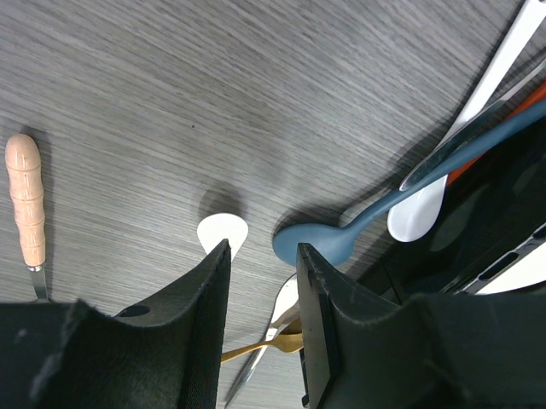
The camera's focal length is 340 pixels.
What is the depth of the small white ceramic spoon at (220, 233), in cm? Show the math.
Actual size ≈ 2.5 cm
Endpoints: (197, 227), (244, 240)
Size in pixels = √((244 - 197)² + (240 - 227)²) = 49 px
Depth = focal length · actual size / size in pixels = 340 · 2.5 / 49 = 17.3 cm
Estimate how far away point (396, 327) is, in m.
0.04
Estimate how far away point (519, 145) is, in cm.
14.8
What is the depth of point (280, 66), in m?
0.13
